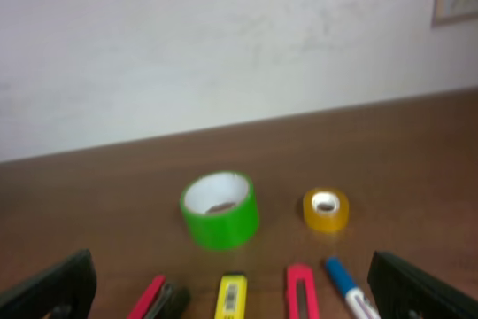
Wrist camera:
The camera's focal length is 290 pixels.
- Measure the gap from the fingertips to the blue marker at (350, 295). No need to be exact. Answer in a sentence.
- Right now, the blue marker at (350, 295) is 19 cm from the gripper tips.
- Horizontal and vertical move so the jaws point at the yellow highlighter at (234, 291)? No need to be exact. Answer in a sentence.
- Pointing the fingers straight at the yellow highlighter at (234, 291) calls for a shift of 0 cm left and 15 cm down.
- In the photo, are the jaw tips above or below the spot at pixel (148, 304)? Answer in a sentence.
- The jaw tips appear above the spot at pixel (148, 304) in the photo.
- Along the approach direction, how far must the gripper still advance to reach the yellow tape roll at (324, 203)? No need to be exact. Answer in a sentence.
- To be level with the yellow tape roll at (324, 203), the gripper must still advance 22 cm.
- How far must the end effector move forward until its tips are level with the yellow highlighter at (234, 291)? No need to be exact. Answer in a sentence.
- The approach-axis offset between the TCP and the yellow highlighter at (234, 291) is 12 cm.
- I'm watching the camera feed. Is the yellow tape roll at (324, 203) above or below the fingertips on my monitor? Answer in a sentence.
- In the picture, the yellow tape roll at (324, 203) is above the fingertips.
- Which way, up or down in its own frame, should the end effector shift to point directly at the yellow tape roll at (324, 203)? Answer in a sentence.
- To aim directly at the yellow tape roll at (324, 203), the end effector must shift, in its own frame, down.
